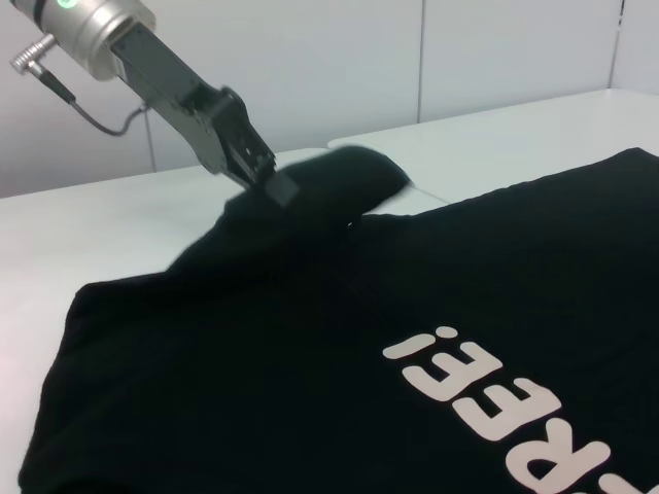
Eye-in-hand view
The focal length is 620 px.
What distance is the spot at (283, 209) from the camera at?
18.1 inches
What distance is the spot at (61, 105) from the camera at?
28.4 inches
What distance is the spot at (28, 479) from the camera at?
11.7 inches
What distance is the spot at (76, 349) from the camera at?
15.6 inches
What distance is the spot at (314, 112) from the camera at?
34.1 inches
